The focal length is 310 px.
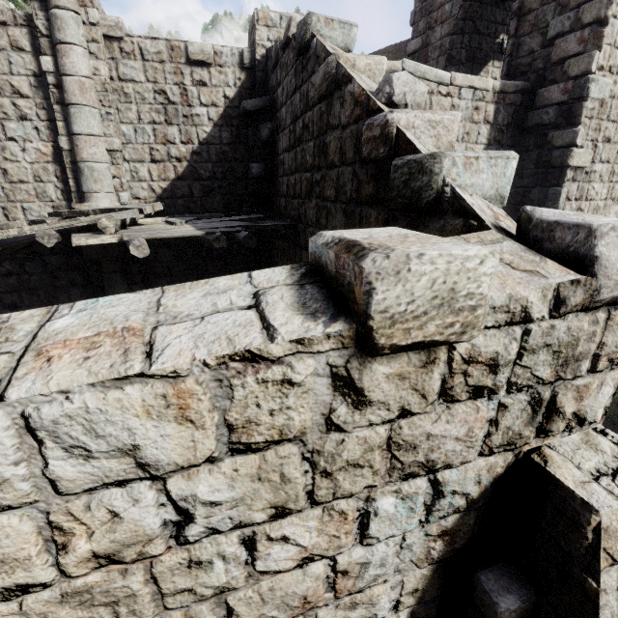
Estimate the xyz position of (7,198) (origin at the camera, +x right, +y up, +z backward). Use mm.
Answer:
(-7896, 2893, -8086)

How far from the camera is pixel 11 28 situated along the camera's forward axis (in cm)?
711

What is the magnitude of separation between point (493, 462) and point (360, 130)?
362 cm

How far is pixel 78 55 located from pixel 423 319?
33.5 ft

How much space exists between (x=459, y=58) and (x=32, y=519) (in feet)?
41.1

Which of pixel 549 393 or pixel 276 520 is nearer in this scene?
pixel 276 520

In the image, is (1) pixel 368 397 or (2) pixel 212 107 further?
(2) pixel 212 107

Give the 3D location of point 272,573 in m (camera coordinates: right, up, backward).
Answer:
(-0.21, -1.51, -1.77)

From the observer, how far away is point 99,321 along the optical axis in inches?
55.1

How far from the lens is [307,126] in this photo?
5.43 meters

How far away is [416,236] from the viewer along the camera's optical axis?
1649 mm

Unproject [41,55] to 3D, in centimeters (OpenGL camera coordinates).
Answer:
(-642, 607, -740)

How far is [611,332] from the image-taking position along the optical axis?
192cm

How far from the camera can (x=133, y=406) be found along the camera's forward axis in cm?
119

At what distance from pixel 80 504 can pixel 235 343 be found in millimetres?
917

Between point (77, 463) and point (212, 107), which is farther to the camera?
point (212, 107)

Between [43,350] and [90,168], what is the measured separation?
8.84m

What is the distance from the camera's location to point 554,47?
668 cm

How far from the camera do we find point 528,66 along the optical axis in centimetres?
726

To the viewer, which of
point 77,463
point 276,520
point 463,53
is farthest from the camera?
point 463,53

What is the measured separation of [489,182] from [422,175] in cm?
62

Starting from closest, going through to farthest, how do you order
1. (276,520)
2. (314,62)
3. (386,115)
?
(276,520) < (386,115) < (314,62)

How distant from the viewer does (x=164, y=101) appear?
8.37 m
